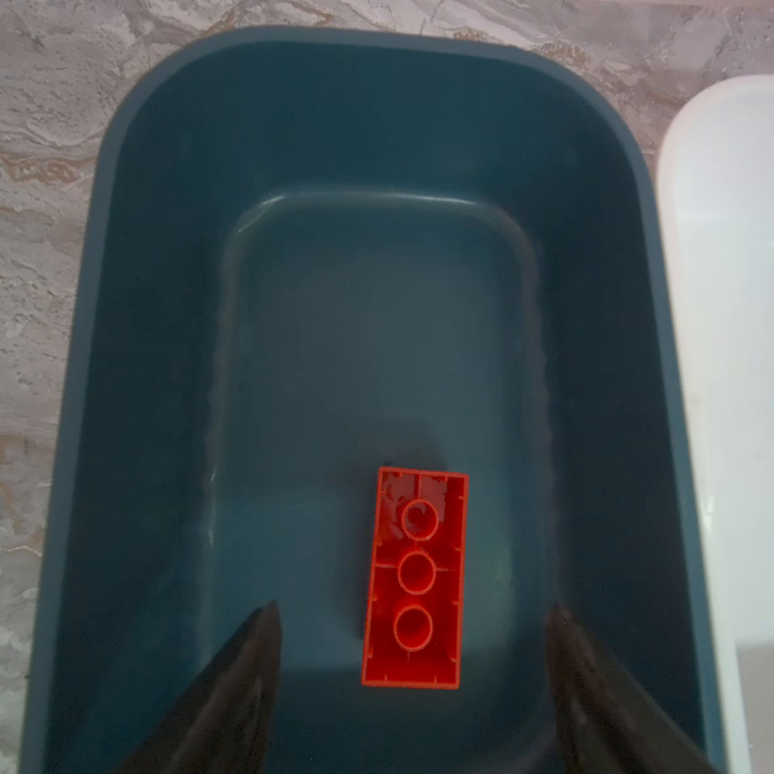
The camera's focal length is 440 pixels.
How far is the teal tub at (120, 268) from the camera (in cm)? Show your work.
True size: about 16.4 cm
Edge pixels: (63, 400), (682, 400)
Size in pixels = 682 - 63 = 619 px
Distance = focal length * true size / size in pixels = 440 * 16.4 / 619 = 11.7 cm
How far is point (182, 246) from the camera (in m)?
0.154
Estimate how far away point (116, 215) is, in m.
0.120
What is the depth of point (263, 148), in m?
0.163
